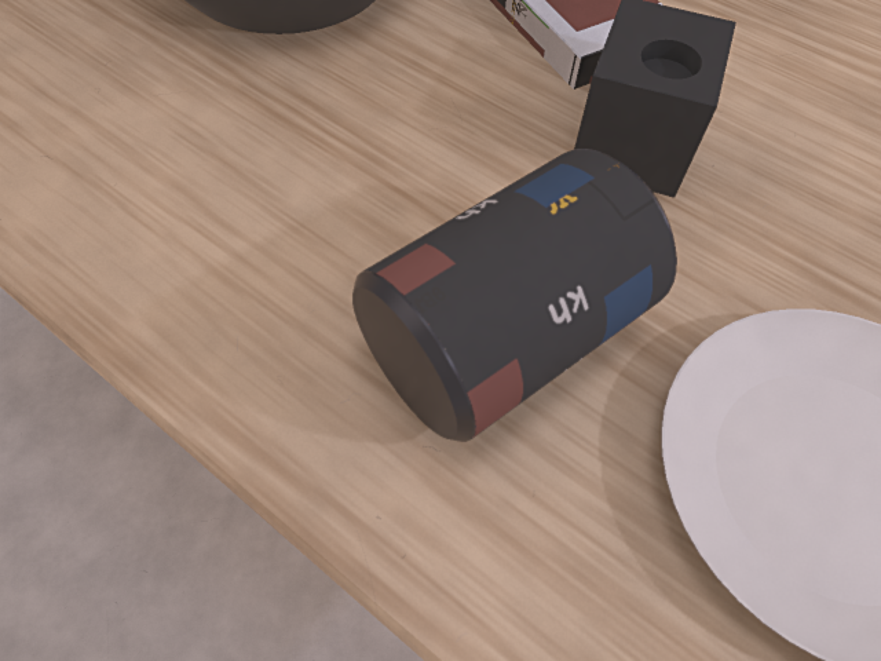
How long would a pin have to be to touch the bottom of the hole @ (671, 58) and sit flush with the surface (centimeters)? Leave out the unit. 1.0
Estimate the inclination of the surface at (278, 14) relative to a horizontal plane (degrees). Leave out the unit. 63
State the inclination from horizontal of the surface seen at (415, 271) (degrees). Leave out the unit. 17
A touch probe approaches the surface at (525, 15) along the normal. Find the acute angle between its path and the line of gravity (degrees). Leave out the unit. 90
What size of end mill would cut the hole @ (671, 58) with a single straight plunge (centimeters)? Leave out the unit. 2.8
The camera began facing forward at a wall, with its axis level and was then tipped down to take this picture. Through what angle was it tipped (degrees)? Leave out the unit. 59
